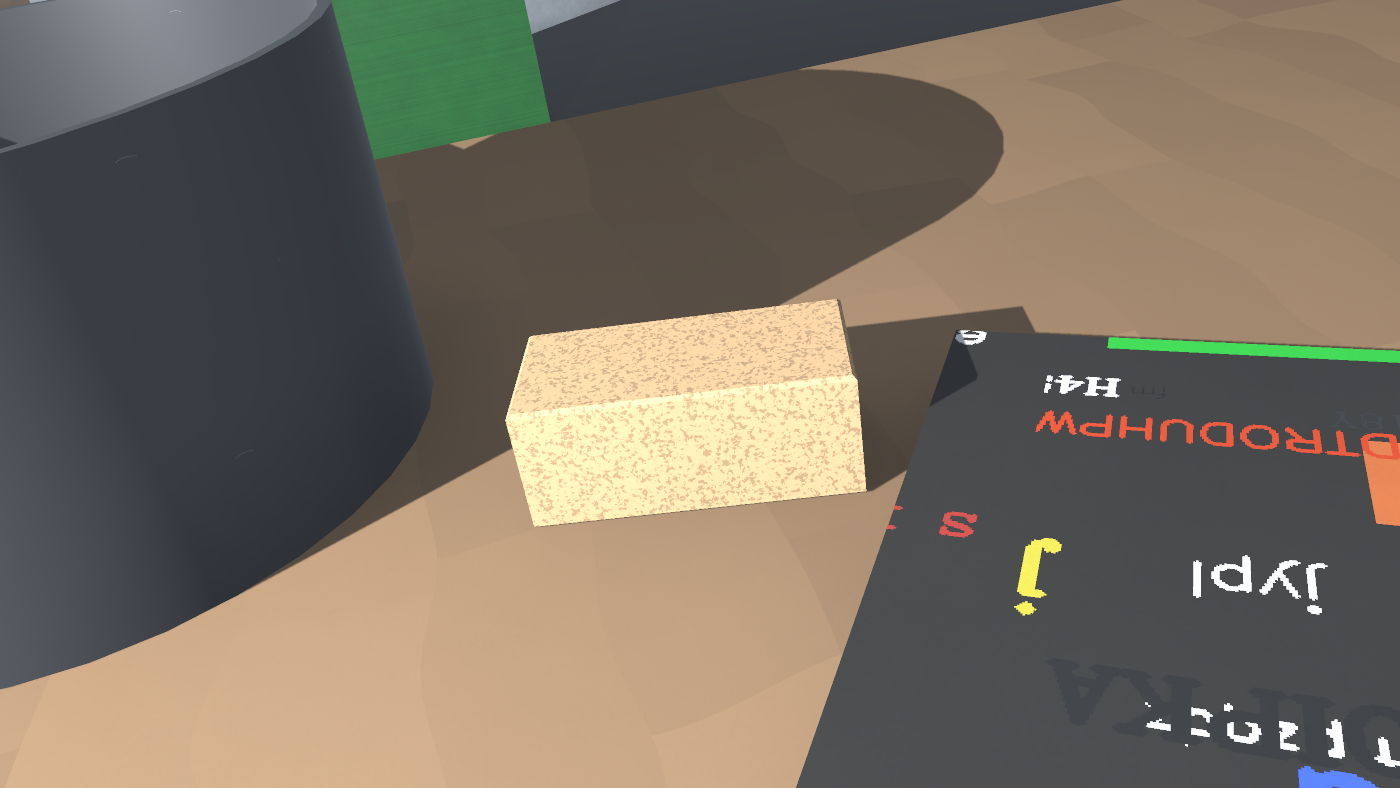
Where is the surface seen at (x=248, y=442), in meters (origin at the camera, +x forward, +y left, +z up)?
(0.222, 0.087, -0.009)

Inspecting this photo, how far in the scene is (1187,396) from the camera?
0.729 ft

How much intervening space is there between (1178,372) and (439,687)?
154mm

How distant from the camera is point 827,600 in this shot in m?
0.205

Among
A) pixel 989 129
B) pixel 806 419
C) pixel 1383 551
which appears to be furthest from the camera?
pixel 989 129

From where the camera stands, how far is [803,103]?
447 millimetres

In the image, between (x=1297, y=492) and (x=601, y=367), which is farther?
(x=601, y=367)

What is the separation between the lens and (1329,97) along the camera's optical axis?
0.375 meters

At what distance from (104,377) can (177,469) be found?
23 mm

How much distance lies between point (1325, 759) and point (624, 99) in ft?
8.733

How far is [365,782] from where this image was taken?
18.4 centimetres

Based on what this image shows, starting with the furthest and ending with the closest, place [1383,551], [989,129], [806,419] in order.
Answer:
1. [989,129]
2. [806,419]
3. [1383,551]

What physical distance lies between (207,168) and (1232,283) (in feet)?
0.759

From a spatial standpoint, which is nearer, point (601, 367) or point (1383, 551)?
point (1383, 551)

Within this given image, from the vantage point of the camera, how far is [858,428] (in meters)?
0.221

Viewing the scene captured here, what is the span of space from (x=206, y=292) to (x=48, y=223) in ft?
0.096

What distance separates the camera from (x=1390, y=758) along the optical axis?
0.147 metres

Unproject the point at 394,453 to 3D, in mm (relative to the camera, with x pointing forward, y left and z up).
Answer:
(262, 70, -14)

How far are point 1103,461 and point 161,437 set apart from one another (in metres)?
0.171

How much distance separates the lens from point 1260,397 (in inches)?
8.60

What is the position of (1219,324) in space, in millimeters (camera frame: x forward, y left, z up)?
(265, -120, 16)

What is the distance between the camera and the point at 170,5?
12.05 inches
